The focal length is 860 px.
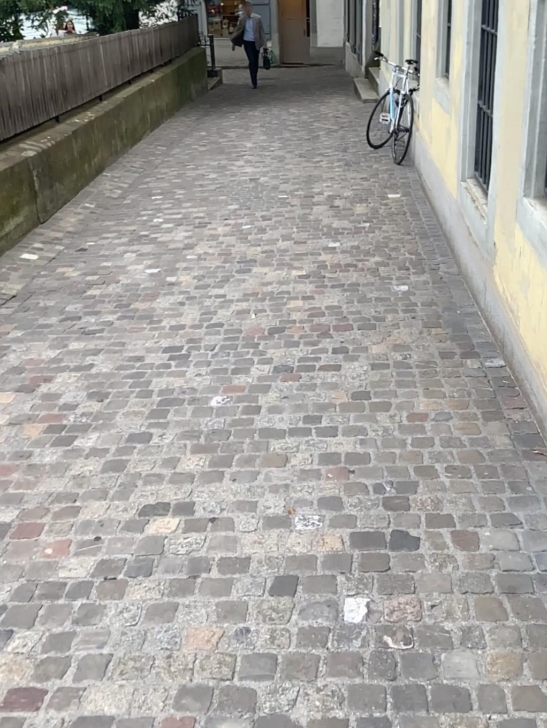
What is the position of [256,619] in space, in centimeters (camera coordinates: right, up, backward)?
(-4, -66, -229)

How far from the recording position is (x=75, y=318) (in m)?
4.58

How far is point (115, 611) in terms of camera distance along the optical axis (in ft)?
7.75

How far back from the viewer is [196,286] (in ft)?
16.3

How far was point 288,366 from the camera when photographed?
3818mm

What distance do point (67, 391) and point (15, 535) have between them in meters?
1.09

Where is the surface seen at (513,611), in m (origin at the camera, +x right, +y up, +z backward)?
(0.61, -0.63, -2.23)

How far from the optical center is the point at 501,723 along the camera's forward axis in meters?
1.92

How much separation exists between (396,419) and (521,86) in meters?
1.47

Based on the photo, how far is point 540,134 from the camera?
3.25 metres

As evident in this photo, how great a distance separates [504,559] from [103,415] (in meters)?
1.74

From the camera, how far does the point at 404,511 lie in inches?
106

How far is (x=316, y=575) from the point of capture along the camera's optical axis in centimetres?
243

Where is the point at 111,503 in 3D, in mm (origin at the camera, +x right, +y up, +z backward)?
(-528, -453, -2862)

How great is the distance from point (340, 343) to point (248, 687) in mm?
2172

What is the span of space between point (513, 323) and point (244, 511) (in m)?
1.46

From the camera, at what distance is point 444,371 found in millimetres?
3645
